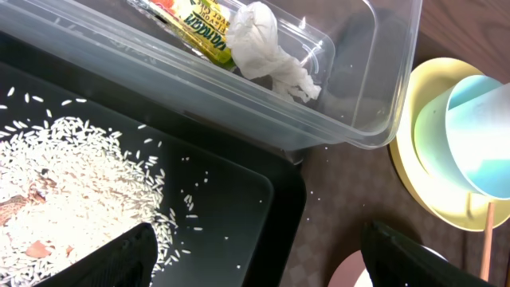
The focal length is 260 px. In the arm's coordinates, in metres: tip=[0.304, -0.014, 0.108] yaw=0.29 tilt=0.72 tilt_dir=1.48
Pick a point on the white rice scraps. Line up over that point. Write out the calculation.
White rice scraps: at (64, 183)
Spot straight below the gripper: (210, 215)
Offset right in the image ~ -0.099 m
Offset up in the image ~ 0.020 m
Image right, in the arm's axes = (cos(yaw), sin(yaw)) = (cos(0.29), sin(0.29)) = (0.958, 0.286)
Image up, in the arm's axes = (-sin(yaw), cos(yaw)) = (-0.286, 0.958)
Move = offset right * image right + offset up * image up = -0.099 * (0.958, 0.286) + 0.020 * (-0.286, 0.958) = (-0.101, -0.009) m
Goal = tip + move = (0.304, -0.014) + (-0.101, -0.009) = (0.203, -0.023) m
Length of the move = sqrt((-0.101)**2 + (-0.009)**2) = 0.101 m
Lined up already (within 0.02 m)? 0.101 >= 0.02, so no
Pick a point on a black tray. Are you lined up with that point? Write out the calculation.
Black tray: at (231, 198)
Spot straight below the gripper: (210, 215)
Offset right in the image ~ 0.017 m
Offset up in the image ~ 0.012 m
Image right, in the arm's axes = (cos(yaw), sin(yaw)) = (cos(0.29), sin(0.29)) = (0.958, 0.286)
Image up, in the arm's axes = (-sin(yaw), cos(yaw)) = (-0.286, 0.958)
Move = offset right * image right + offset up * image up = 0.017 * (0.958, 0.286) + 0.012 * (-0.286, 0.958) = (0.013, 0.016) m
Goal = tip + move = (0.304, -0.014) + (0.013, 0.016) = (0.317, 0.002) m
Length of the move = sqrt(0.013**2 + 0.016**2) = 0.021 m
Lined up (within 0.02 m)? 0.021 >= 0.02, so no
